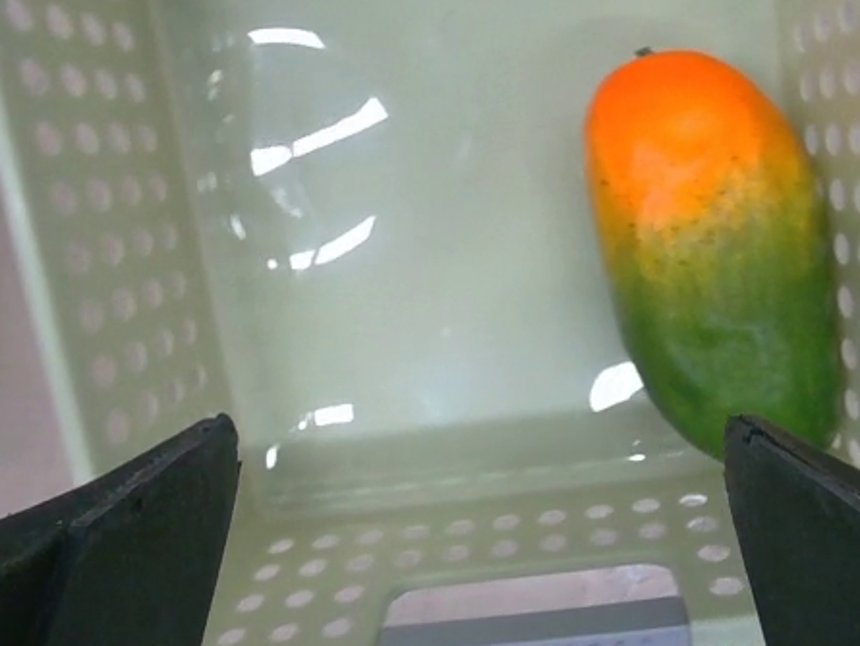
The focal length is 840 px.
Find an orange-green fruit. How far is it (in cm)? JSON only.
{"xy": [706, 200], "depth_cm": 21.0}
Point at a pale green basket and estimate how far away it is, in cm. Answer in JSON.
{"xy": [302, 24], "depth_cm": 26.2}
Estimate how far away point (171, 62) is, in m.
0.266
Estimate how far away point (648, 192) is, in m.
0.213
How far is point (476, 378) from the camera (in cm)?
27.8
